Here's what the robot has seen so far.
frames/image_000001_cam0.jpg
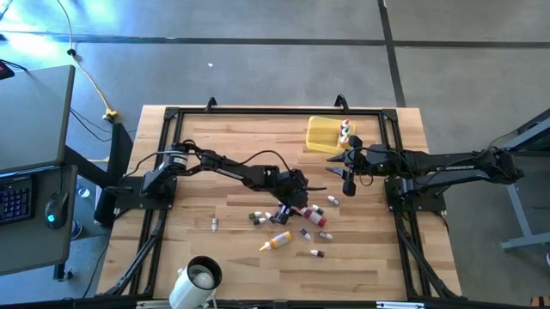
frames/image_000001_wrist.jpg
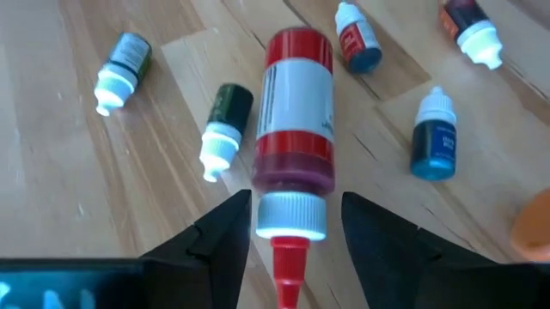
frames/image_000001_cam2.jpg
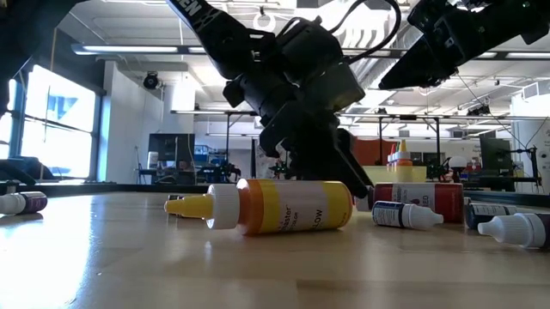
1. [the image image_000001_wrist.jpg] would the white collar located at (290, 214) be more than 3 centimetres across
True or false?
False.
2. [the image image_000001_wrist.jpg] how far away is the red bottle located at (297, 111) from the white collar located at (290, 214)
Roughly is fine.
4 centimetres.
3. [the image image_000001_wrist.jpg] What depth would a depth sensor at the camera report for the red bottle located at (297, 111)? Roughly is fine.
10 centimetres.
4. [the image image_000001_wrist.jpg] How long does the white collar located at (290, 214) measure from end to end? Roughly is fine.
2 centimetres.
